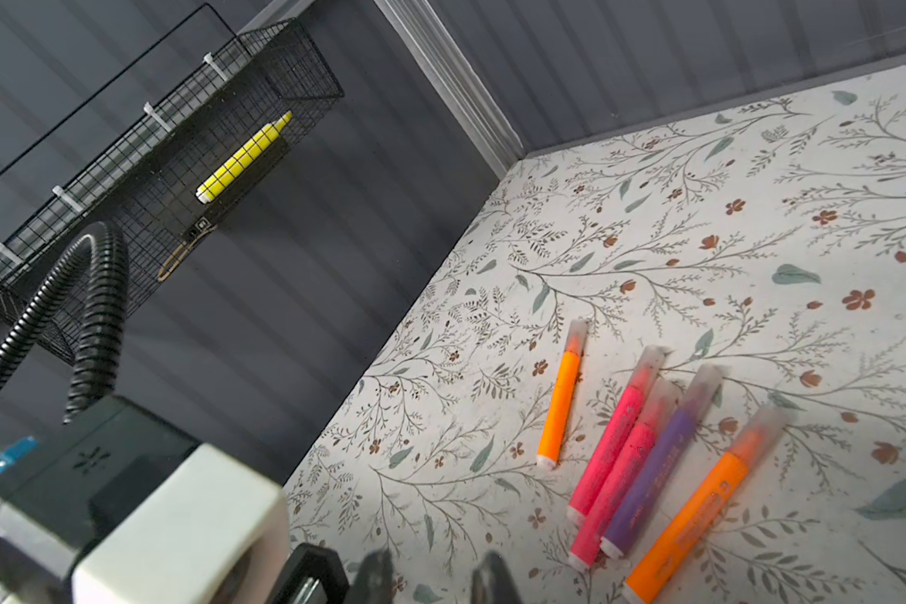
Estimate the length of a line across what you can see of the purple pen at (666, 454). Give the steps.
Physical span ≈ 13.5 cm
Opposite edges: (609, 555), (716, 368)
Span in pixels = √((716 − 609)² + (555 − 368)²) = 215 px
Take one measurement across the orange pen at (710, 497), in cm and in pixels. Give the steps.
Physical span ≈ 13.7 cm
Opposite edges: (629, 602), (780, 409)
Span in pixels = √((780 − 629)² + (602 − 409)²) = 245 px
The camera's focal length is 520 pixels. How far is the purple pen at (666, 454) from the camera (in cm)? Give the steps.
Distance from the camera = focal length × physical span / span in pixels = 520 × 13.5 / 215 = 32.7 cm
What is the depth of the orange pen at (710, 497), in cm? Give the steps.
Distance from the camera = focal length × physical span / span in pixels = 520 × 13.7 / 245 = 29.1 cm
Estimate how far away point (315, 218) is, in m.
0.709
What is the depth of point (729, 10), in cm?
52.4
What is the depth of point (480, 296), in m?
0.629
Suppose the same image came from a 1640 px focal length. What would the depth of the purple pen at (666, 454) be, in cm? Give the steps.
Distance from the camera = focal length × physical span / span in pixels = 1640 × 13.5 / 215 = 103.0 cm
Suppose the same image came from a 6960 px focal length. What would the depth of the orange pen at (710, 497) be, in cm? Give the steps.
Distance from the camera = focal length × physical span / span in pixels = 6960 × 13.7 / 245 = 389.2 cm
